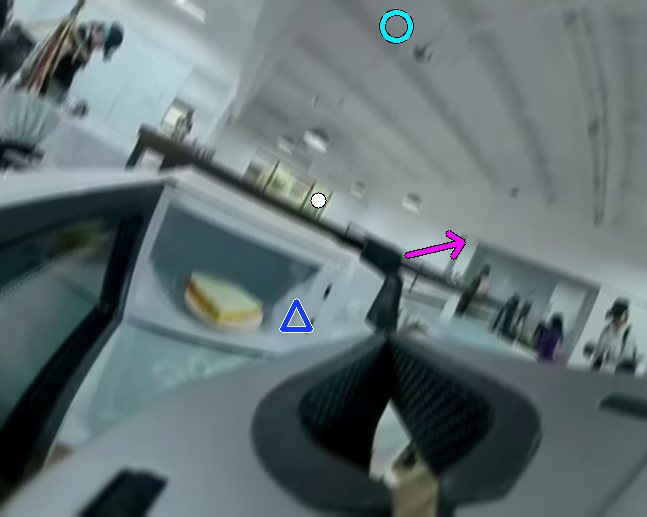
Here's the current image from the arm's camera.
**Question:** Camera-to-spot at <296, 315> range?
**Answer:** roughly 1.6 ft

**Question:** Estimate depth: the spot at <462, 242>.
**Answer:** roughly 16.4 ft

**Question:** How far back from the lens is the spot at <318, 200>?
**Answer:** roughly 19.7 ft

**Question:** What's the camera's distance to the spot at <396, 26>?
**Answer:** roughly 6.8 ft

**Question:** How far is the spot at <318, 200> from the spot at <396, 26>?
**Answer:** roughly 14.1 ft

